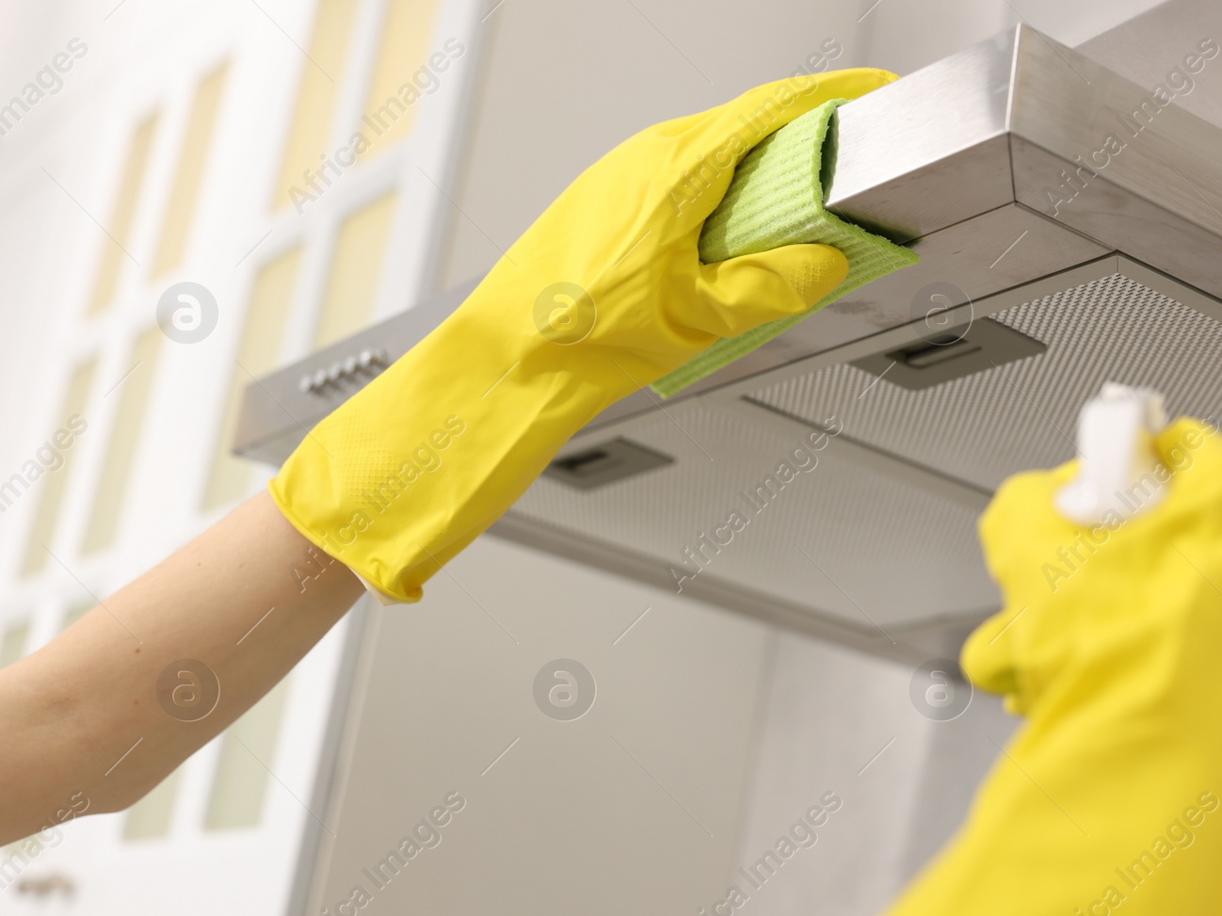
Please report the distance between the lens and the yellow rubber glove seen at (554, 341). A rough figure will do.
77 centimeters
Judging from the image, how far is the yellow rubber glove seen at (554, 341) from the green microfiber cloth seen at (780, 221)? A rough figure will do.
9 centimeters
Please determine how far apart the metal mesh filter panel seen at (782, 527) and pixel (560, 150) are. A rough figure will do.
40 centimeters
